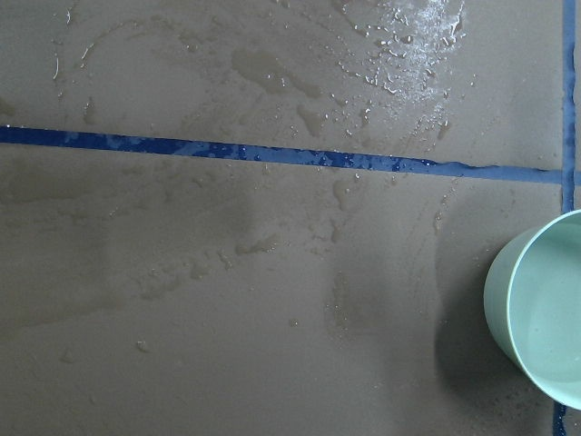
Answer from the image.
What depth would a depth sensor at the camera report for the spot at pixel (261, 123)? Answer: 272 mm.
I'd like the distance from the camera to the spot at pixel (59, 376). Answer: About 253 mm from the camera.
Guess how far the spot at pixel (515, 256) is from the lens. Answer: About 249 mm.
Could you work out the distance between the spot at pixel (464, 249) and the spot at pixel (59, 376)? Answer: Just about 268 mm.
